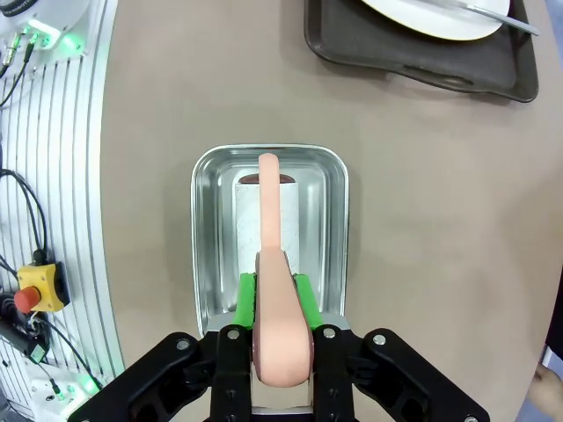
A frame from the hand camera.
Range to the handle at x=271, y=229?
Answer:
Approximately 15.9cm.
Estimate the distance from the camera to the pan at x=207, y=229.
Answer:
About 28.1cm from the camera.
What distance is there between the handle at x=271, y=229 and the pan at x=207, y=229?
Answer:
About 13.7cm, straight-line.
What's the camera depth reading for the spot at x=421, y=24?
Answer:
26.5cm from the camera.
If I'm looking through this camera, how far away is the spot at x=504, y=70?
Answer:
It's about 28.7cm away.
